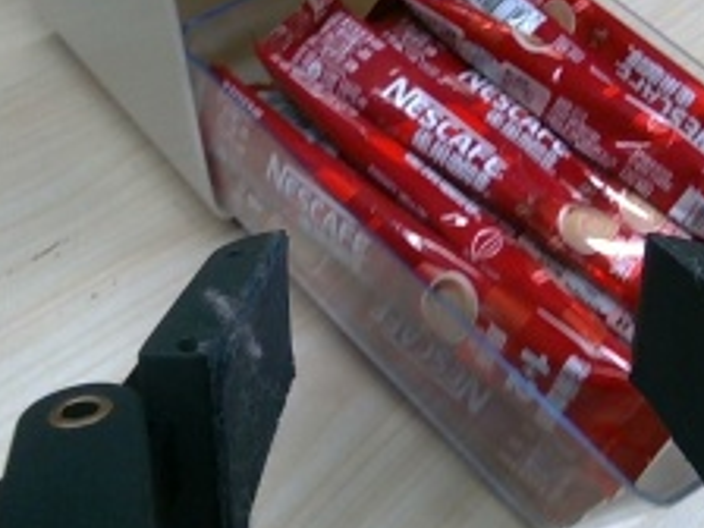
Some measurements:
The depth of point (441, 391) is 18 cm.
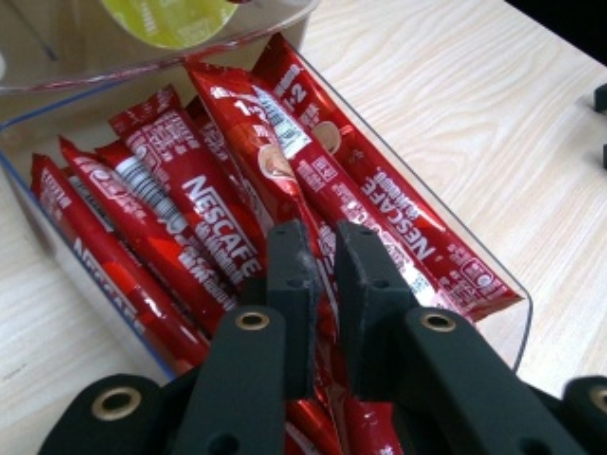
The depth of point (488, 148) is 32 cm.
